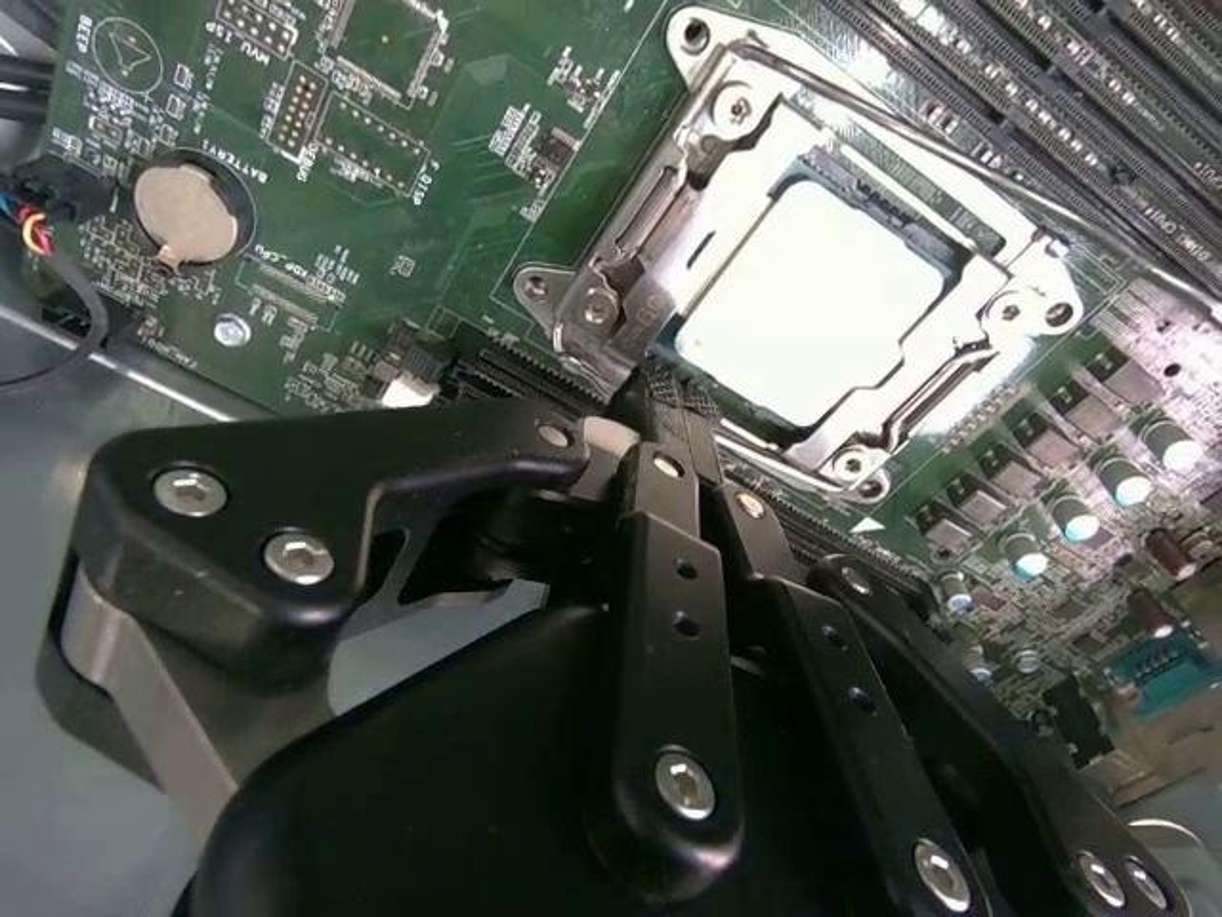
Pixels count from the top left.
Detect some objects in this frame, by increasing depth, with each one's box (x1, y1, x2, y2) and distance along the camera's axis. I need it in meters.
- black RAM slot: [1058, 0, 1222, 147], 0.125 m
- black RAM slot: [987, 0, 1222, 201], 0.132 m
- black RAM slot: [871, 0, 1222, 287], 0.133 m
- black RAM slot: [825, 0, 1142, 237], 0.137 m
- black cable connector: [0, 155, 116, 225], 0.141 m
- green motherboard: [48, 0, 1222, 709], 0.146 m
- black RAM slot: [443, 327, 601, 418], 0.163 m
- cylindrical capacitor: [1142, 418, 1203, 472], 0.166 m
- cylindrical capacitor: [1096, 457, 1153, 506], 0.172 m
- cylindrical capacitor: [1048, 495, 1100, 543], 0.178 m
- cylindrical capacitor: [1144, 529, 1199, 581], 0.184 m
- cylindrical capacitor: [1001, 533, 1050, 581], 0.186 m
- black RAM slot: [722, 455, 922, 598], 0.191 m
- cylindrical capacitor: [939, 571, 974, 613], 0.196 m
- cylindrical capacitor: [1127, 588, 1176, 640], 0.198 m
- cylindrical capacitor: [951, 640, 993, 684], 0.214 m

